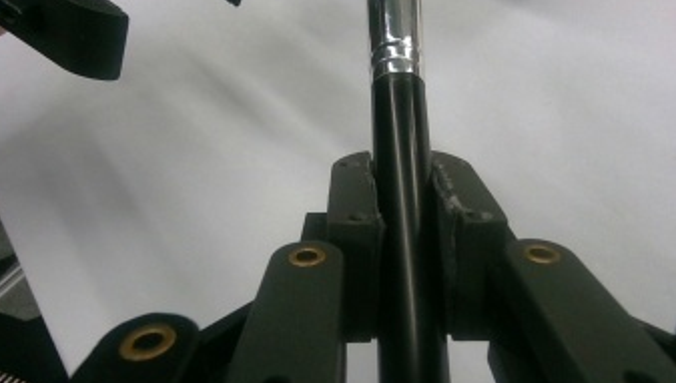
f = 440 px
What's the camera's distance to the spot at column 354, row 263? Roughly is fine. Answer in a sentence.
The z-distance from the camera to the spot at column 354, row 263 is 79 millimeters.
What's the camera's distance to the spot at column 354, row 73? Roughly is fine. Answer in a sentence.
The z-distance from the camera to the spot at column 354, row 73 is 234 millimeters.
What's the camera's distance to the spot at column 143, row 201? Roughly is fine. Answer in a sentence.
The z-distance from the camera to the spot at column 143, row 201 is 236 millimeters.
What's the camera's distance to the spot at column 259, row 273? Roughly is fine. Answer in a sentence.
The z-distance from the camera to the spot at column 259, row 273 is 191 millimeters.
